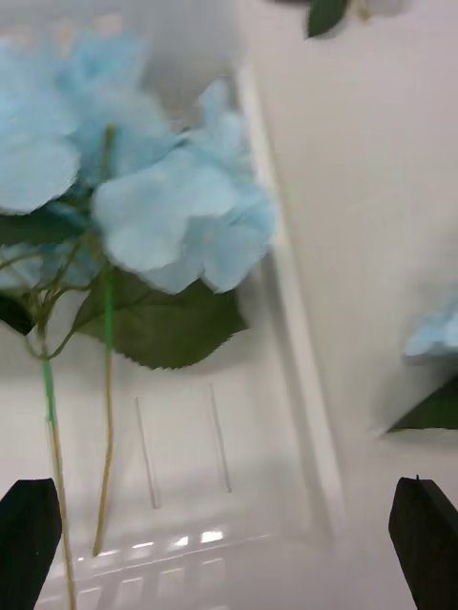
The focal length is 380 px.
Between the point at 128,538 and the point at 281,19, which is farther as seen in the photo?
the point at 281,19

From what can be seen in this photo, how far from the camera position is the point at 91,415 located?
25.6 centimetres

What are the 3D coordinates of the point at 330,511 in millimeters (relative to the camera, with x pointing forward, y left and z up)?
(227, -63, -126)

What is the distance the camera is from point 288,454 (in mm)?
262

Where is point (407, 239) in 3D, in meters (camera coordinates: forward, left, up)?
(0.290, -0.141, 0.051)

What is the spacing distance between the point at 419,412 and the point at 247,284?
157mm

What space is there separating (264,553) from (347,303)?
186mm

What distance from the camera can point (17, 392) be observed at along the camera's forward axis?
0.836 feet

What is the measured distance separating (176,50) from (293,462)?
0.33 meters

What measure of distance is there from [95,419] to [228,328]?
0.11 m

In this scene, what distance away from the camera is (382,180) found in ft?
0.97

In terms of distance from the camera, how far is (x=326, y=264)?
284mm

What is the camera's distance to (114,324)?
250 millimetres

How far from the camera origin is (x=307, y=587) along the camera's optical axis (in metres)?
0.26

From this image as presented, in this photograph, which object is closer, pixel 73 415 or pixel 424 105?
pixel 73 415

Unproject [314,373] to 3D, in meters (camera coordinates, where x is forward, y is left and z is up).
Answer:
(0.243, -0.057, -0.044)

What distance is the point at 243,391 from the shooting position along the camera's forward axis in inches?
10.46

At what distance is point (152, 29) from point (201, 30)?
0.04 m

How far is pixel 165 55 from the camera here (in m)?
0.30

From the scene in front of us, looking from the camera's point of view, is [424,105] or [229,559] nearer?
[229,559]

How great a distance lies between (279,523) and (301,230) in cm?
21.2
